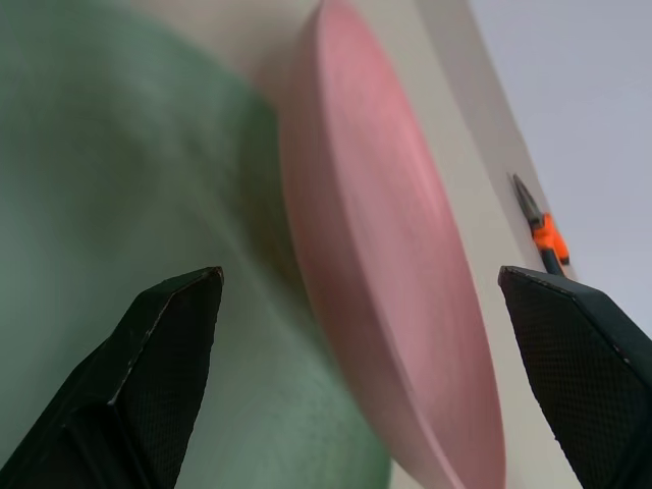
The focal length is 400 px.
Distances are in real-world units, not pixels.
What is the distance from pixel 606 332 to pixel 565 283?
0.016 metres

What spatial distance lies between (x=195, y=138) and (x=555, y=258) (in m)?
0.461

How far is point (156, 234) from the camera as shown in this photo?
109 mm

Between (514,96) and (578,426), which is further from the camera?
(514,96)

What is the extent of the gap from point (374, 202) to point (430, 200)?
0.054 m

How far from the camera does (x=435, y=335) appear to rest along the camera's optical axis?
0.675 ft

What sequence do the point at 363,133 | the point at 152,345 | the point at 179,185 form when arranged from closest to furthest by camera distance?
the point at 152,345 < the point at 179,185 < the point at 363,133

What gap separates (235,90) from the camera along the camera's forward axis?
0.137 m

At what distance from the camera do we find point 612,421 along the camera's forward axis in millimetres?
62

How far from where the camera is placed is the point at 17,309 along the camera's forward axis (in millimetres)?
79

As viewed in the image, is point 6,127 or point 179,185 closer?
point 6,127

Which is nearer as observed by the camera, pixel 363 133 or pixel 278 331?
pixel 278 331

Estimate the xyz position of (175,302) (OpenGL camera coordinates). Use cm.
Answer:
(-2.8, -1.0, -7.4)

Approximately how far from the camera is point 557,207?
0.546 meters

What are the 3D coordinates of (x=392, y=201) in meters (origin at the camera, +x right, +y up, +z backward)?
(0.035, 0.024, -0.213)

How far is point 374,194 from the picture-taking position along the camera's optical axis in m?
0.201

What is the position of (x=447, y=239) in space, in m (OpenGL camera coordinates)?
(0.072, 0.004, -0.240)

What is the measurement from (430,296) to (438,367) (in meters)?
0.039

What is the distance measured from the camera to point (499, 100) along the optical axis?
1.554ft

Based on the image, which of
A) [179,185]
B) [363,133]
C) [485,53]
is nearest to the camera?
[179,185]

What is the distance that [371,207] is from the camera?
196 mm

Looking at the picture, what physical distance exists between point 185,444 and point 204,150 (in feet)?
0.278

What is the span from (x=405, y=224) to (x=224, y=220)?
0.391ft
